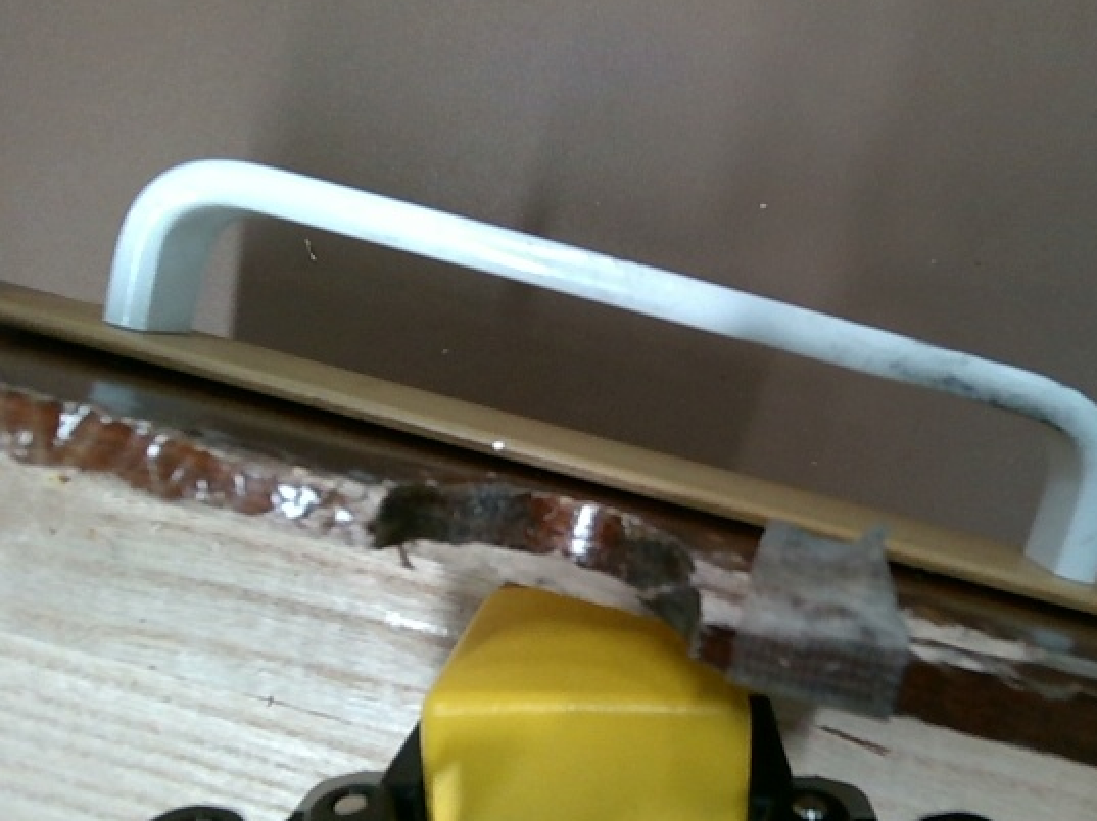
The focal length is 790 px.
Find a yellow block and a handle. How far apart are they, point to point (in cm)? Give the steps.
Yellow block: at (587, 752), depth ≈ 12.1 cm
Handle: at (178, 213), depth ≈ 12.5 cm
Gap across the image ≈ 10.7 cm
Depth gap = 12.5 − 12.1 = 0.4 cm
Total distance = √(gap across the image² + depth gap²) = √(10.7² + 0.4²) = 10.7 cm
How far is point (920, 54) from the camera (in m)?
0.24
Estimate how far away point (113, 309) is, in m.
0.13
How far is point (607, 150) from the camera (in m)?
0.26
